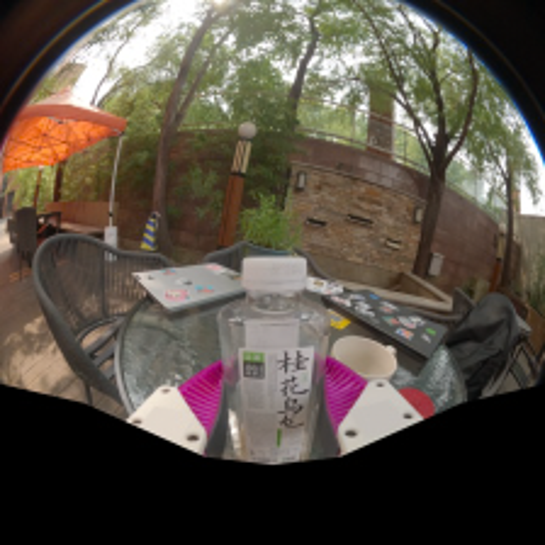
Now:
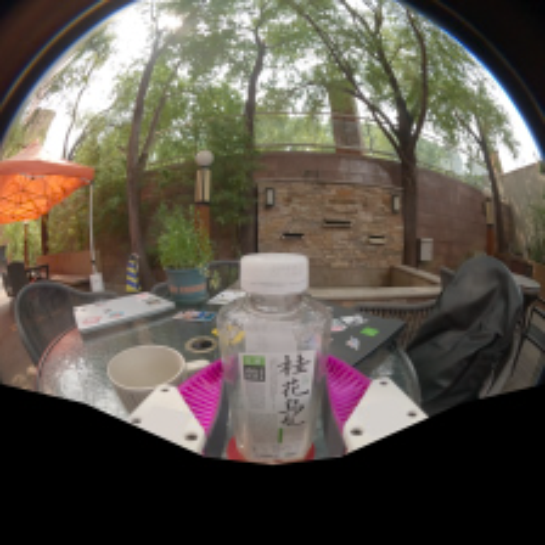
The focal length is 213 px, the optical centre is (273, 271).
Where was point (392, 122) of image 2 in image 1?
[430, 138]
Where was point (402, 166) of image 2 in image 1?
[431, 181]
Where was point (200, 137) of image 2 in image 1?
[244, 108]
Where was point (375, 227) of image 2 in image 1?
[395, 232]
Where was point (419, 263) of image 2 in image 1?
[427, 276]
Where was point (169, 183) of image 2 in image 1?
[203, 147]
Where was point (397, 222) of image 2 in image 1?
[415, 232]
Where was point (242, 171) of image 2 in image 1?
[282, 151]
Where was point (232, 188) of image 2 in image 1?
[269, 165]
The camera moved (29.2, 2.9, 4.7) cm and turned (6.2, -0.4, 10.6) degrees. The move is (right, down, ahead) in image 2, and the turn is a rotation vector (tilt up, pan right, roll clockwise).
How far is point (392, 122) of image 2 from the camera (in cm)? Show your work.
Same point in image 1: (430, 138)
Lens distortion: too large to triangulate
Depth by eye ≈ 268.3 cm
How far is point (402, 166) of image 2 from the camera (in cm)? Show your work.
Same point in image 1: (431, 181)
Lens distortion: too large to triangulate
Depth by eye ≈ 303.5 cm
